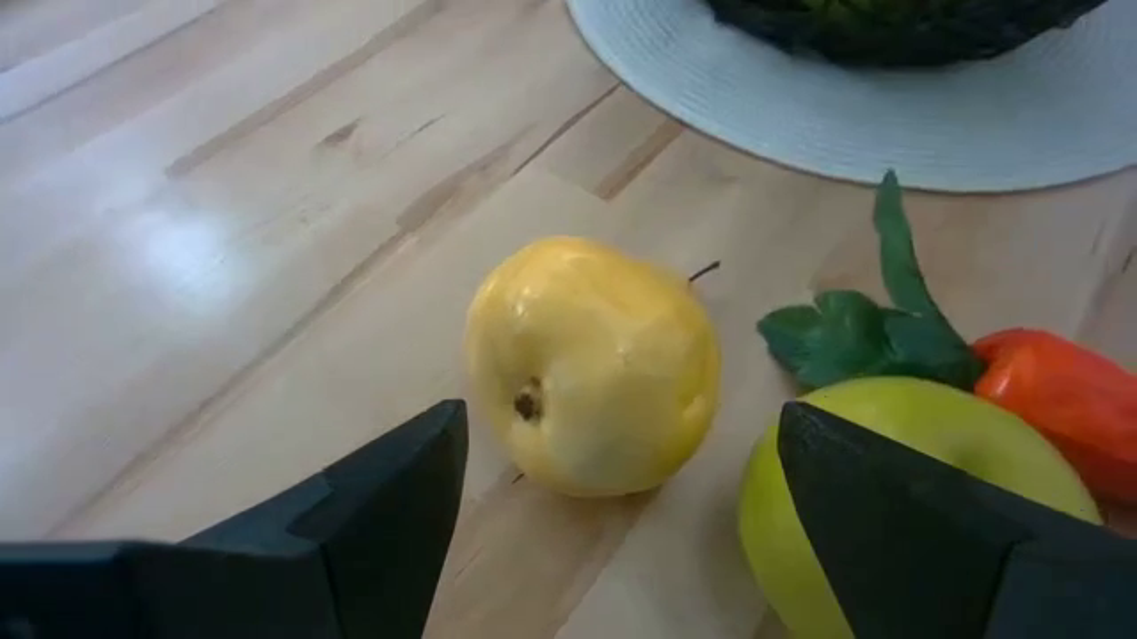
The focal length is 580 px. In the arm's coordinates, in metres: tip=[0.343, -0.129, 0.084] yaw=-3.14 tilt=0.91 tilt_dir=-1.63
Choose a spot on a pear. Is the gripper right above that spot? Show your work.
Pear: pixel (592, 362)
Going straight down, the gripper lands at: (581, 540)
Gap right in the image ~ -0.002 m
Gap up in the image ~ 0.031 m
Image right, in the arm's axes = (cos(yaw), sin(yaw)) = (cos(-3.14), sin(-3.14)) = (-1.000, -0.002)
Image up, in the arm's axes = (-sin(yaw), cos(yaw)) = (0.002, -1.000)
Move = gap right * image right + gap up * image up = -0.002 * (-1.000, -0.002) + 0.031 * (0.002, -1.000) = (0.002, -0.031) m
New position = tip + move = (0.343, -0.129) + (0.002, -0.031) = (0.345, -0.160) m
Distance to move = sqrt(0.002**2 + (-0.031)**2) = 0.031 m
Lined up (within 0.02 m)? 0.031 >= 0.02, so no
